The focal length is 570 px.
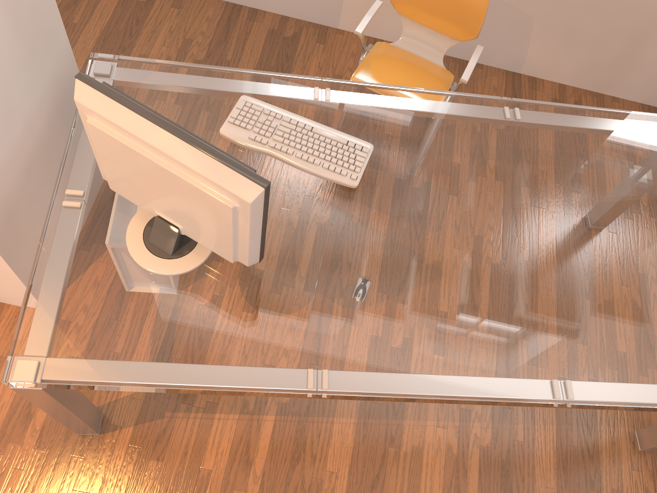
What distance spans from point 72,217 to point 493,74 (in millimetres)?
2437

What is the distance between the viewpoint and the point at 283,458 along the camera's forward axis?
2086 mm

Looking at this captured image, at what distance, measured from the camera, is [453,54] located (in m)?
3.18

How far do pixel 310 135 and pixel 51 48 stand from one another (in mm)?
861

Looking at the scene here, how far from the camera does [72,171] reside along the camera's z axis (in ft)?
5.44

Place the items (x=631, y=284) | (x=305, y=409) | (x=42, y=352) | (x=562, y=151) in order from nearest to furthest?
(x=42, y=352) < (x=631, y=284) < (x=562, y=151) < (x=305, y=409)

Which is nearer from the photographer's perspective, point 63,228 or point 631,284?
point 63,228

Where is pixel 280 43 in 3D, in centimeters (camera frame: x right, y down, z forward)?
(-26, -108, 304)

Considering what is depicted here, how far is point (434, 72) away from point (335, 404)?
4.79 ft

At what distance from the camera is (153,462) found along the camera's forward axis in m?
2.02

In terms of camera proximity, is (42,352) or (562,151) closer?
(42,352)

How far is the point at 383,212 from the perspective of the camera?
1749 mm

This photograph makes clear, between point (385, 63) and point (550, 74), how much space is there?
1243mm

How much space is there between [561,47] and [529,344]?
80.2 inches

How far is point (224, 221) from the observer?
53.3 inches

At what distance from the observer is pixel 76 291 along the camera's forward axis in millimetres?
1497

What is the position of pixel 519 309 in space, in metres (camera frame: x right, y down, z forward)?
(0.56, 0.18, 1.66)

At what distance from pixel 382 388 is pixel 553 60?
7.77ft

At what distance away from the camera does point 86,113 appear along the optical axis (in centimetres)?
133

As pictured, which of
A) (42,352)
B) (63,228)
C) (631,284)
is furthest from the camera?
(631,284)

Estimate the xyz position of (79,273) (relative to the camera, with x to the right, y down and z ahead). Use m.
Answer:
(-0.67, 0.07, 1.52)

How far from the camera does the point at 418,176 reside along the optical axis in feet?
6.01

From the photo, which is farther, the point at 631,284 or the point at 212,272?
the point at 631,284
